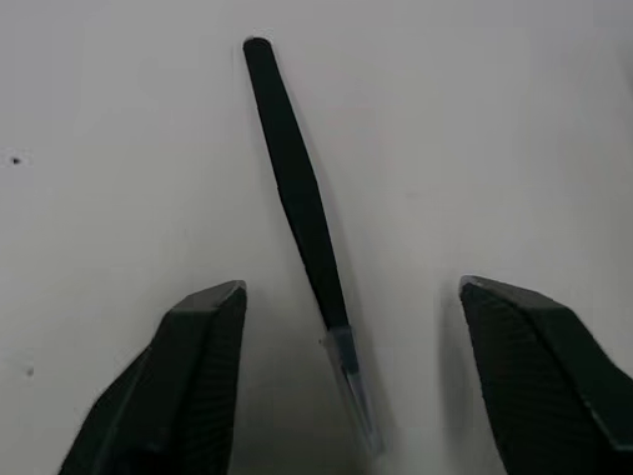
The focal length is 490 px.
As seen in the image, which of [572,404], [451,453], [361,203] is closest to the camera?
[572,404]

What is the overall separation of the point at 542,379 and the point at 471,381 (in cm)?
3.8

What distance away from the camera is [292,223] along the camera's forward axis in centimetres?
11.5

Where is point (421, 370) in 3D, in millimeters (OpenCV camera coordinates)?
(22, 28, 104)

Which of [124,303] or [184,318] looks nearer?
[184,318]

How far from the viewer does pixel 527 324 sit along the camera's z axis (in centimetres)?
7.2

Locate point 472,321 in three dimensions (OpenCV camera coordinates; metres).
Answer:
(0.028, 0.015, 0.088)

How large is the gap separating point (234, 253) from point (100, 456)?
6.3 cm

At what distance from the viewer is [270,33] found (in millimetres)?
163

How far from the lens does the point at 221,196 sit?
0.12 meters

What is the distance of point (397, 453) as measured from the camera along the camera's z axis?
94mm

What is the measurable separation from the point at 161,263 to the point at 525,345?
3.09 inches

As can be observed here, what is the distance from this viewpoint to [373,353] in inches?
4.09

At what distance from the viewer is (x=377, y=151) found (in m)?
0.14

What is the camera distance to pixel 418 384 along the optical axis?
0.335 feet

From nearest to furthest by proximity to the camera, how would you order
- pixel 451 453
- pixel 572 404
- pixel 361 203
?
pixel 572 404 → pixel 451 453 → pixel 361 203

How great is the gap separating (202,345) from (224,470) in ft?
0.07

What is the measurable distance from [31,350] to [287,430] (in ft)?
0.18

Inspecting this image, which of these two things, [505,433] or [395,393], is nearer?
[505,433]

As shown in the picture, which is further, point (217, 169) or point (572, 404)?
point (217, 169)

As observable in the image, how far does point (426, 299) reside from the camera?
114 millimetres

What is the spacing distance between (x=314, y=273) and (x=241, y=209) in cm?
2.8

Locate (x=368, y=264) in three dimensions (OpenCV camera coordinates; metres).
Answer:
(0.013, 0.006, 0.118)
